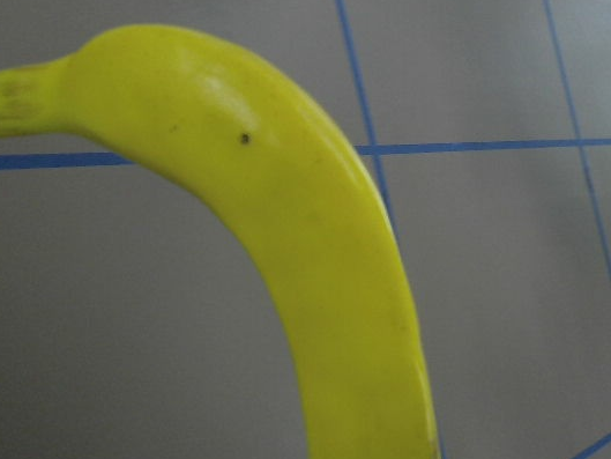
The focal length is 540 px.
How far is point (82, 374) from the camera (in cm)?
36.5
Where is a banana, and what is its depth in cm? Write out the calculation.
Location: (179, 101)
Opposite edges: (78, 49), (437, 440)
Span in pixels = sqrt((437 - 78)^2 + (440 - 49)^2) = 531 px
Physical span: about 13.0 cm
Distance from the camera = focal length * physical span / span in pixels = 540 * 13.0 / 531 = 13.2 cm
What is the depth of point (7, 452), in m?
0.334
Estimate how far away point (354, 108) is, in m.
0.530
